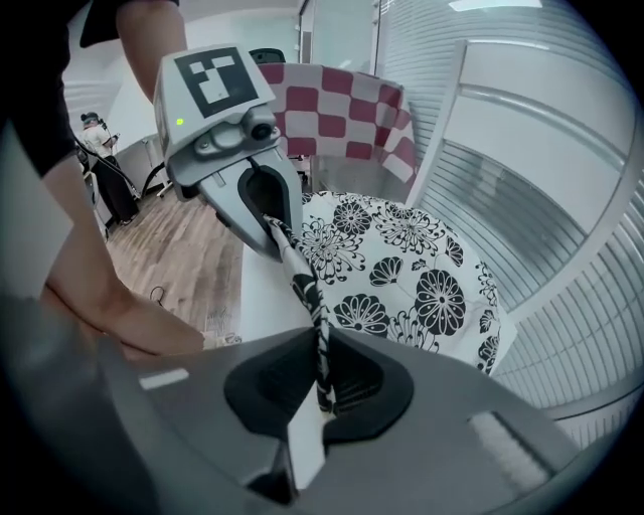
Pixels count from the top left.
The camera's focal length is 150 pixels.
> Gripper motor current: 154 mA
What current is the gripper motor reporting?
The gripper motor current is 154 mA.
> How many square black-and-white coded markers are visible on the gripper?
One
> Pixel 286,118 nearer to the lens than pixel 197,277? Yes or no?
yes
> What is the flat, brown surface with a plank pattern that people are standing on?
A wood-look floor
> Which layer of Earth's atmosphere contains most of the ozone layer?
Most of the ozone layer is in the stratosphere.
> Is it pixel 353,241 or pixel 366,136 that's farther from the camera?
Pixel 366,136 is further away.
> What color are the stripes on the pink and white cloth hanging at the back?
That cloth has no stripes; it has a checkered pattern.
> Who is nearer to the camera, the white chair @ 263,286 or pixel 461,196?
The white chair @ 263,286 sits closer.
